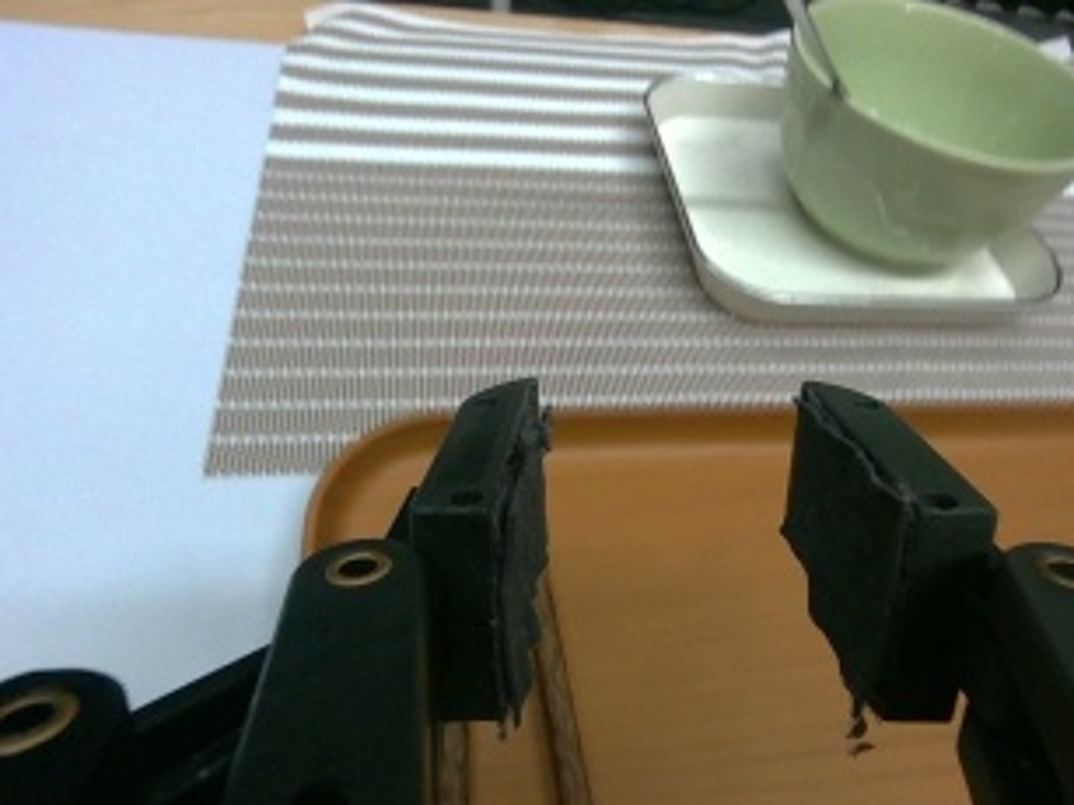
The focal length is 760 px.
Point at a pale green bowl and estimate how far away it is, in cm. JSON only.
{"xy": [928, 162], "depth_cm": 24.5}
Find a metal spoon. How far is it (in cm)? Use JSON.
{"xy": [813, 33], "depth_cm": 28.6}
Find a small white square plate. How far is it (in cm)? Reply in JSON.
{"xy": [774, 271], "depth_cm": 29.2}
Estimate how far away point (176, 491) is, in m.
0.201
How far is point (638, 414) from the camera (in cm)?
22.5
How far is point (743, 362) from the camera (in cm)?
26.3
